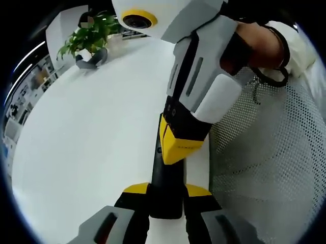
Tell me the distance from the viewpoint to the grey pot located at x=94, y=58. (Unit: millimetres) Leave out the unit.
357
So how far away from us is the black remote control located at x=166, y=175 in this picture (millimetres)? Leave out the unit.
113
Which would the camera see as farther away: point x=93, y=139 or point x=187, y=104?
point x=93, y=139
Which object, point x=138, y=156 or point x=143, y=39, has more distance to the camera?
point x=143, y=39
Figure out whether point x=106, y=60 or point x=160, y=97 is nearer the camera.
point x=160, y=97
